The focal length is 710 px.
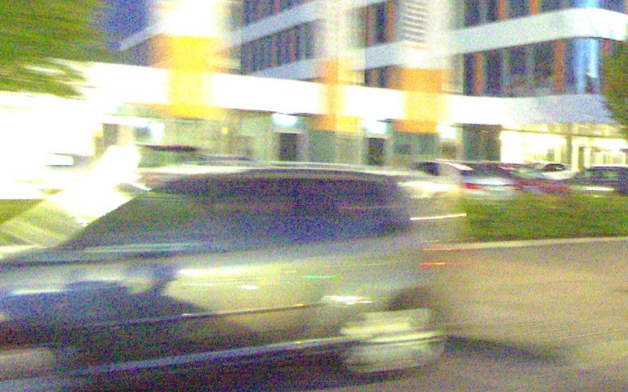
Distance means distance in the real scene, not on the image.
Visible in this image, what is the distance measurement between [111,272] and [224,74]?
306 inches

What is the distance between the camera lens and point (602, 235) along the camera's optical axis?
51.2 ft

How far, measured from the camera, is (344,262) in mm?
5350

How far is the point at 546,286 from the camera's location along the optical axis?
978cm

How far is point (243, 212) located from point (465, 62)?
30.7m

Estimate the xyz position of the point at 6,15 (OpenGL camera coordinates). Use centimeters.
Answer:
(-472, 271, -1153)

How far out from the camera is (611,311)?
8.00 m

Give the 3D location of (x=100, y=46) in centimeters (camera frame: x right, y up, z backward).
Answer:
(-409, 281, -1420)

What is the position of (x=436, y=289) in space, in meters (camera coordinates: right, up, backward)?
(1.00, -0.73, -5.70)

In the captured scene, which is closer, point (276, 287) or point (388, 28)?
point (276, 287)

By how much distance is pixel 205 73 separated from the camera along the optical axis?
12220mm

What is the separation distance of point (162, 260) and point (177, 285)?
188mm

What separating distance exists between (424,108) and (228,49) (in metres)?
4.85

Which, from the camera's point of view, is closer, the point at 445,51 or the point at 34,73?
the point at 34,73

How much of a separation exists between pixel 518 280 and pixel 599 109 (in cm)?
2082

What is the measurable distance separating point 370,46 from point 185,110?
29.1 m

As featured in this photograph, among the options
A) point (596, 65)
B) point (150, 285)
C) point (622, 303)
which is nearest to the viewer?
point (150, 285)

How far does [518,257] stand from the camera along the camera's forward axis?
42.4 feet

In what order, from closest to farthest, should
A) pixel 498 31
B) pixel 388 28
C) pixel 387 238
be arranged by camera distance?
pixel 387 238
pixel 498 31
pixel 388 28

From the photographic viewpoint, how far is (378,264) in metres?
5.43

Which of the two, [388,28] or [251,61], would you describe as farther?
[251,61]

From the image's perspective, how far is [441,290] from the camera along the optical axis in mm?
5735

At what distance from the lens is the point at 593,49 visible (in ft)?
94.2
